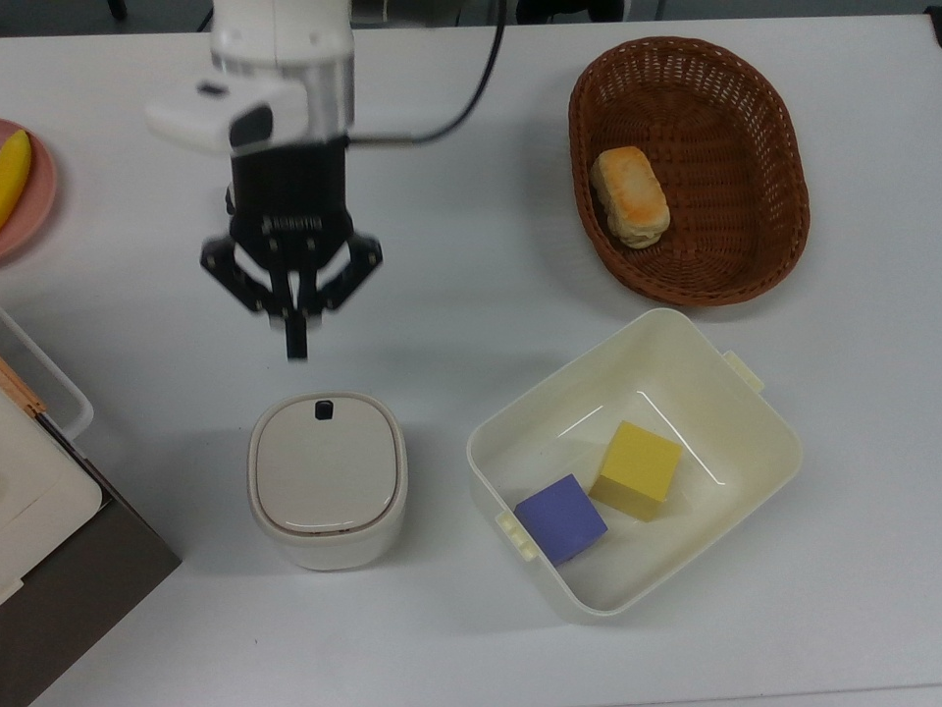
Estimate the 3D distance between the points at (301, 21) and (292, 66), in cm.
2.5
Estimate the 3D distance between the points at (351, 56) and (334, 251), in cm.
13.4
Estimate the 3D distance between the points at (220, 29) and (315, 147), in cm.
8.8
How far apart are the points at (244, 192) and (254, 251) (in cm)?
4.9
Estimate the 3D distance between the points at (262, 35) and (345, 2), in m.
0.058
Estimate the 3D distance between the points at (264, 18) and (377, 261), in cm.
18.2
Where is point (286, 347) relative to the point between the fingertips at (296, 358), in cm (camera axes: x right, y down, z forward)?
-0.6, -0.9, -1.4
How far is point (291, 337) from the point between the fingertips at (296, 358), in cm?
2.7
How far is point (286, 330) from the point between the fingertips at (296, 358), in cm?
3.0
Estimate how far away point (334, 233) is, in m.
0.603
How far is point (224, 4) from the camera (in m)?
0.509
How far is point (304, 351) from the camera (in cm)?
64.8
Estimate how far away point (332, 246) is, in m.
0.608
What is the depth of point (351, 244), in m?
0.617
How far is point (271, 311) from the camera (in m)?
0.632
